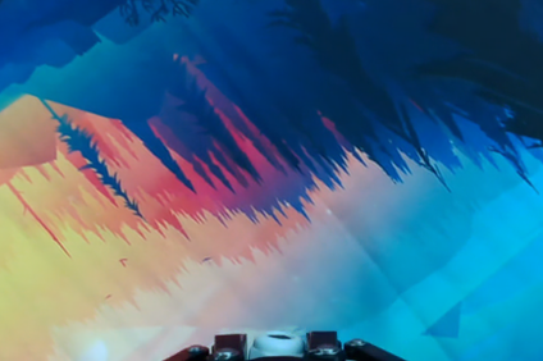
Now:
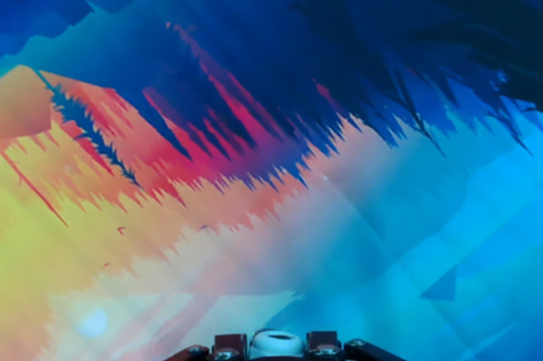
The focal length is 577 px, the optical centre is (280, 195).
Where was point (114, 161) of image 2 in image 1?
[118, 192]
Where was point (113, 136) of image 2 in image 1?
[117, 167]
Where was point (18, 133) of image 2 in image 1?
[23, 163]
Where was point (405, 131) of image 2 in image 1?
[409, 166]
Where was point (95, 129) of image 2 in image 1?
[100, 160]
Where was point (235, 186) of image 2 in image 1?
[237, 218]
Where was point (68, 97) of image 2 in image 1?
[74, 128]
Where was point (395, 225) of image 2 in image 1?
[398, 260]
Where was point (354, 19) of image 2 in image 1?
[360, 54]
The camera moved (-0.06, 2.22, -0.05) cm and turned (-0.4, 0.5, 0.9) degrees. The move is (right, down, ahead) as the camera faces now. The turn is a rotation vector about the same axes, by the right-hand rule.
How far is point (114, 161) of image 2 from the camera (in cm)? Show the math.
Same point in image 1: (118, 192)
Lens distortion: small
With the camera's turn undone = (118, 192) rotated by (0.4, -0.5, -0.9) degrees = (112, 191)
Shift in y = 191 - 161 = 30 px
Pixels from centre = 191 - 195 = -4 px
Depth = (focal length × move down - pixels from centre × move ahead) / shift = (577 × 2.22 - (-4) × (-0.05)) / 30 = (1280.94 - 0.2) / 30 = 1280.74 / 30 = 42.7 cm
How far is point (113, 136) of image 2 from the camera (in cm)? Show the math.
Same point in image 1: (117, 167)
Lens distortion: small
With the camera's turn undone = (117, 167) rotated by (0.4, -0.5, -0.9) degrees = (111, 165)
Shift in y = 165 - 136 = 29 px
Pixels from centre = 165 - 195 = -30 px
Depth = (focal length × move down - pixels from centre × move ahead) / shift = (577 × 2.22 - (-30) × (-0.05)) / 29 = (1280.94 - 1.5) / 29 = 1279.44 / 29 = 44.1 cm
